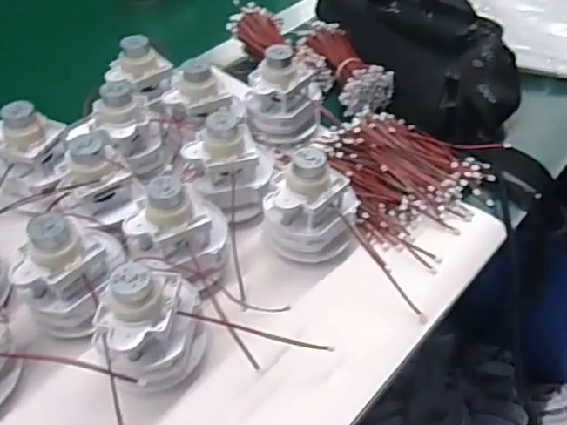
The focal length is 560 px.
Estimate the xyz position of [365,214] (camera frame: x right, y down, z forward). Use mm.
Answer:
(68, 2, 467)

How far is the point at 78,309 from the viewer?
0.367 metres

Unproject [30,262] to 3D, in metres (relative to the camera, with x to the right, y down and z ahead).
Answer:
(-0.164, 0.032, 0.363)

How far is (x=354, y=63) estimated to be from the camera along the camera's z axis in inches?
22.59

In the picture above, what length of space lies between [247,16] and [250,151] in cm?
23.6

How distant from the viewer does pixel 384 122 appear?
1.754ft

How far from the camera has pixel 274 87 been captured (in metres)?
0.498

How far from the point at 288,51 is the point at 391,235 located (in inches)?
7.32

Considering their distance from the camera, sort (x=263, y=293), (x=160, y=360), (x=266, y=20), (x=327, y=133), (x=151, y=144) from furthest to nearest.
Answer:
(x=266, y=20) → (x=327, y=133) → (x=151, y=144) → (x=263, y=293) → (x=160, y=360)

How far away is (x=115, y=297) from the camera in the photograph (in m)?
0.326

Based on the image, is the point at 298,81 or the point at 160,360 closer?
the point at 160,360

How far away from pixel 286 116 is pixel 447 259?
0.628ft

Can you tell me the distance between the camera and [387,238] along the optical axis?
0.452 meters

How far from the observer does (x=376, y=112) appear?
55.0cm

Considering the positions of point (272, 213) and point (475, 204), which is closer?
point (272, 213)

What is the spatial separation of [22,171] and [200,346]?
0.711ft

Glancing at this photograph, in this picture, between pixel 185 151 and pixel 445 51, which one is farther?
pixel 445 51

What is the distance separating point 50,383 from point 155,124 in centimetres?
23.2

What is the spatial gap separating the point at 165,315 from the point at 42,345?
115 millimetres

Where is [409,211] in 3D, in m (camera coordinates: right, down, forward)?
(0.104, -0.001, 0.460)

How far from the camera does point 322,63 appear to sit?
57.7 cm

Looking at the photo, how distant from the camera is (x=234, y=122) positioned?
0.427m

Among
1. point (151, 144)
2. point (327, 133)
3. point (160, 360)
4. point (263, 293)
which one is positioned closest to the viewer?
point (160, 360)
